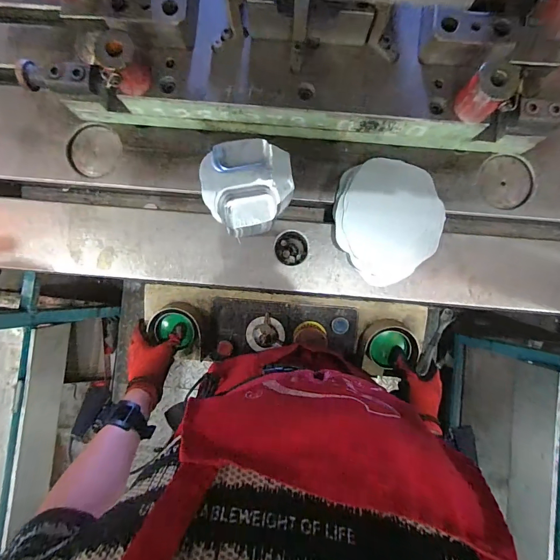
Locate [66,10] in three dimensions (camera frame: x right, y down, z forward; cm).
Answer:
(-30.0, -37.7, 50.1)

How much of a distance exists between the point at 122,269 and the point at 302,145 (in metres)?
0.347

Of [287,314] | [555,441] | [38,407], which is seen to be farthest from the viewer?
[38,407]

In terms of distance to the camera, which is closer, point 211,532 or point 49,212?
point 211,532

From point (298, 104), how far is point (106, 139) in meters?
0.314

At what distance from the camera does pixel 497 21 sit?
16.66 inches

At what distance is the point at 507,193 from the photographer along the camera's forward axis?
21.95 inches

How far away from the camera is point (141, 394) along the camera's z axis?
0.520m

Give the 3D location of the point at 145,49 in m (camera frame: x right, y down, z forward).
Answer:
(-0.180, -0.307, 0.475)

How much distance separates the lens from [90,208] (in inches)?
22.00

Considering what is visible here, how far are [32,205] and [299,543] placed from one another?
592 mm

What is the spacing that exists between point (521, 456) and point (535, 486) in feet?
0.266

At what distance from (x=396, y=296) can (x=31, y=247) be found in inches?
22.84

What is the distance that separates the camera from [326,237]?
1.808ft

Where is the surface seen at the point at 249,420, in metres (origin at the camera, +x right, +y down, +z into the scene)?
(-0.023, 0.105, 0.266)

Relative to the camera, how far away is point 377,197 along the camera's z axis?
52.5cm

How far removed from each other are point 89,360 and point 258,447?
136.2cm

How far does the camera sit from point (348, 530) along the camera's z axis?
222 millimetres

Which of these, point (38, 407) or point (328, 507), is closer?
point (328, 507)

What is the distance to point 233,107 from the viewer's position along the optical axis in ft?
1.581

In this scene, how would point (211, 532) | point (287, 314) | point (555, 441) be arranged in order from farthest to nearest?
1. point (555, 441)
2. point (287, 314)
3. point (211, 532)

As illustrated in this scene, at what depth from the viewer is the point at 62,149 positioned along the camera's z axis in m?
0.569
